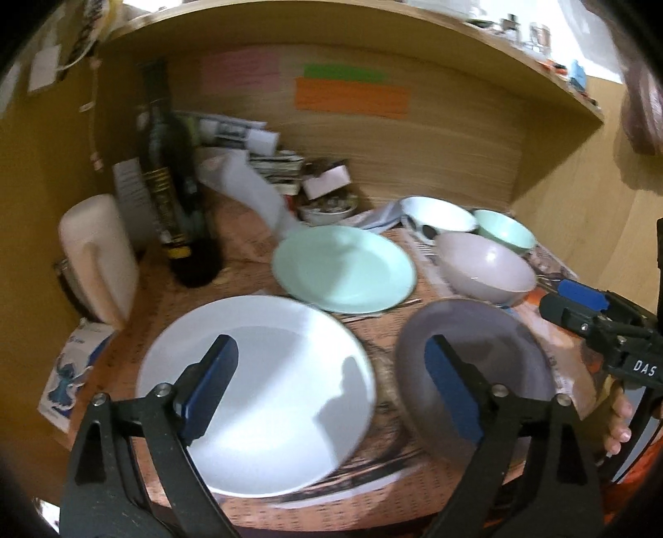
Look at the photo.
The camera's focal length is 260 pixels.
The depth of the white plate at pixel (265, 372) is 20.6 centimetres.
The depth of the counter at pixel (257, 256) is 32.2 centimetres.
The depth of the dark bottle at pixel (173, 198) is 22.8 centimetres.
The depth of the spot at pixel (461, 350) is 23.1 centimetres.
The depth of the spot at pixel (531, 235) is 39.7 centimetres.
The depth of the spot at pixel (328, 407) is 18.3 centimetres.
